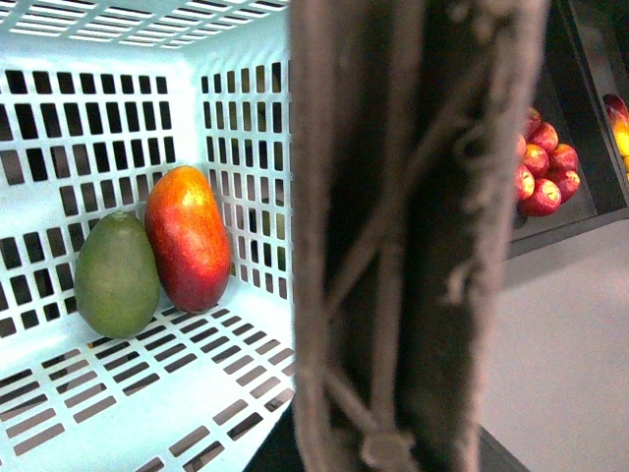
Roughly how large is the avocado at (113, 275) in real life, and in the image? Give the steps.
Actual size ≈ 8.6 cm
Edges: (101, 219), (128, 338)
Size in pixels = √((128 - 101)² + (338 - 219)²) = 122 px
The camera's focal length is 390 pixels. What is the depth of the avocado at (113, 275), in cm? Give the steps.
Distance = focal length × actual size / size in pixels = 390 × 8.6 / 122 = 27.5 cm
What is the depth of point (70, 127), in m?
0.268
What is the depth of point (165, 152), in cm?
31.5
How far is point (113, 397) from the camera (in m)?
0.247
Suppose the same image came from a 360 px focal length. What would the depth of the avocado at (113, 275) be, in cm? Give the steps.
Distance = focal length × actual size / size in pixels = 360 × 8.6 / 122 = 25.4 cm
